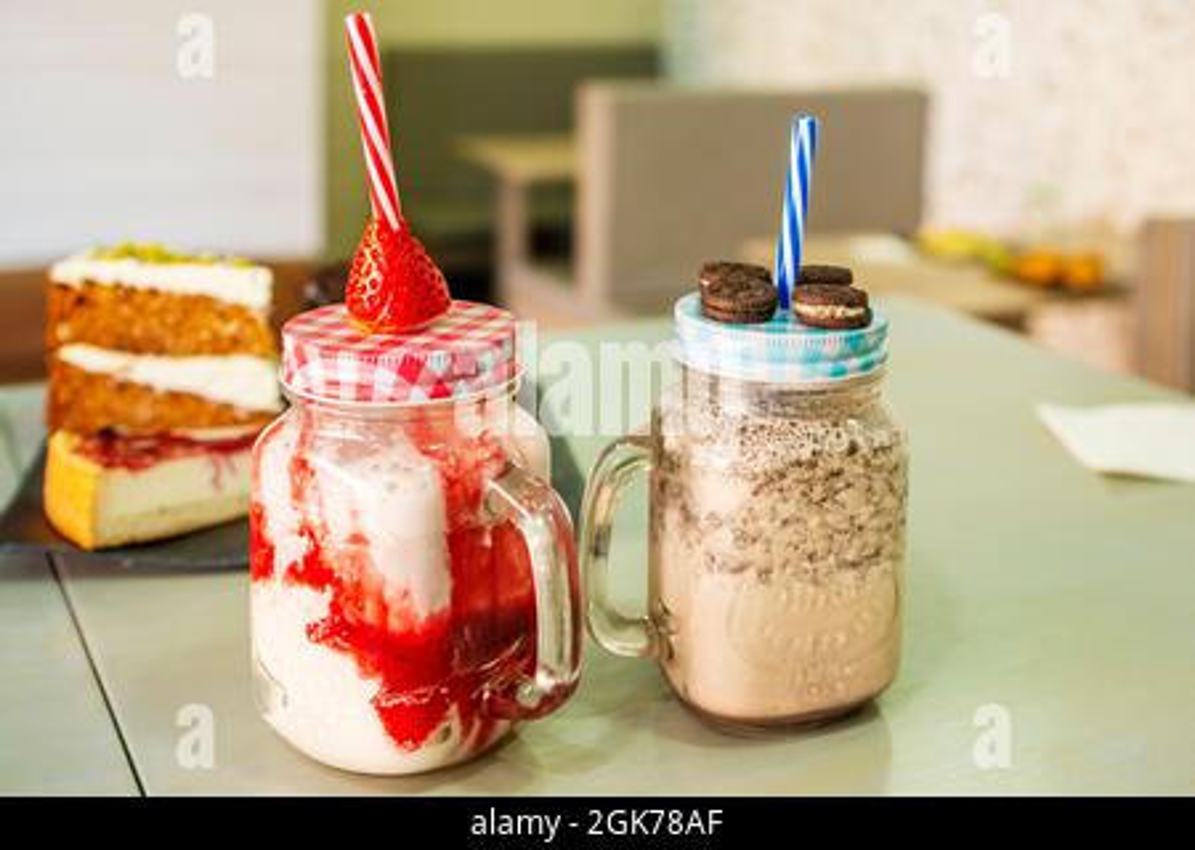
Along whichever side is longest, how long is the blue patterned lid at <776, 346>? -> ~6.6 centimetres
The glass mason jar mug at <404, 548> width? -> ~10.1 centimetres
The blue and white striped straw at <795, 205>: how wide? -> ~0.8 centimetres
